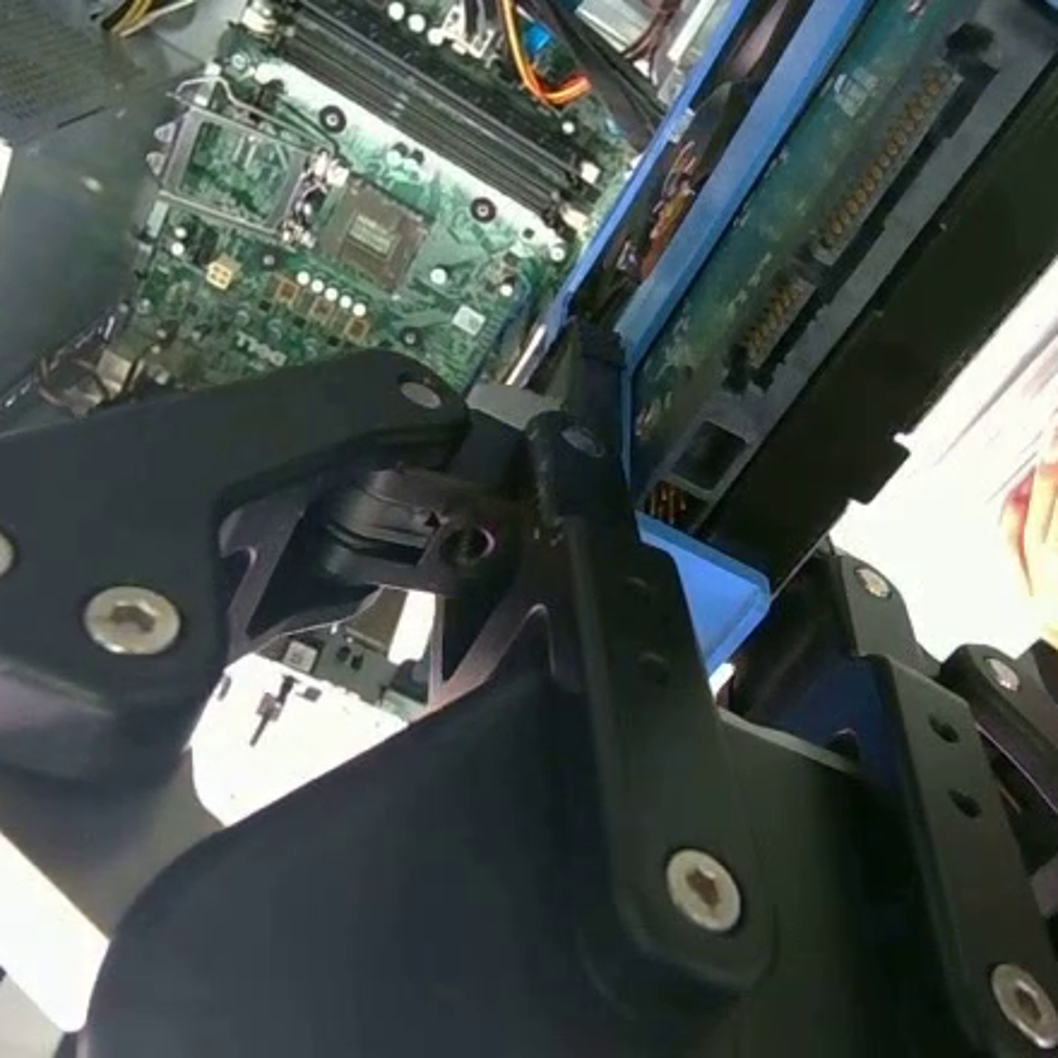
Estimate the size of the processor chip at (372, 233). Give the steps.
Actual span ≈ 4.3 cm
Edge pixels: (331, 209), (414, 259)
Span in pixels = sqrt((414 - 331)^2 + (259 - 209)^2) = 97 px
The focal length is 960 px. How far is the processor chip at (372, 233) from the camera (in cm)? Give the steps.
Distance = focal length * actual span / span in pixels = 960 * 4.3 / 97 = 42.6 cm
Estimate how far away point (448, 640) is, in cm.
10.5
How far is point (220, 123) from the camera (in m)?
0.40
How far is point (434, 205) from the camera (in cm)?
43.2
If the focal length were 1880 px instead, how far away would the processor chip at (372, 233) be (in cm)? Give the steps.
Distance = focal length * actual span / span in pixels = 1880 * 4.3 / 97 = 83.3 cm
